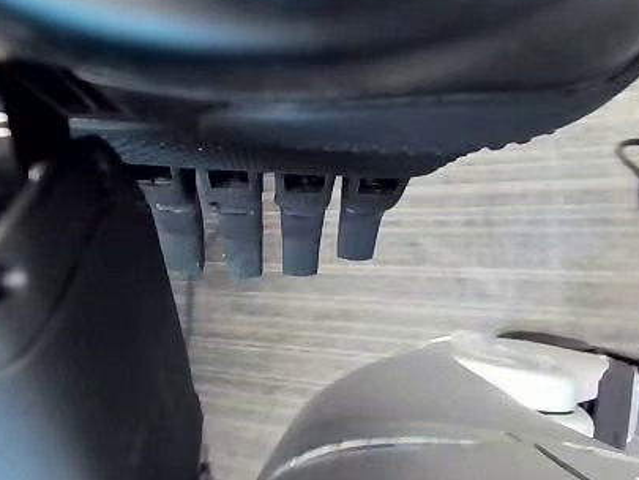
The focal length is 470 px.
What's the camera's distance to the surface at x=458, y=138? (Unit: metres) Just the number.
0.073

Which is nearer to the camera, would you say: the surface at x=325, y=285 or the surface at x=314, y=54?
surface at x=314, y=54

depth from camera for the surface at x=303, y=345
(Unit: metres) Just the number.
0.786

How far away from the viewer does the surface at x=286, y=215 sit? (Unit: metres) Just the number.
0.134

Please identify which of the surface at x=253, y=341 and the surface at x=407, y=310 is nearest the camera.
surface at x=407, y=310

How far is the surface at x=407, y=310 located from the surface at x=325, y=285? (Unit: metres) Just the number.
0.139

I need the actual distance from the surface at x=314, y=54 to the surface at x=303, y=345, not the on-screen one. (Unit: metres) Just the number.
0.756

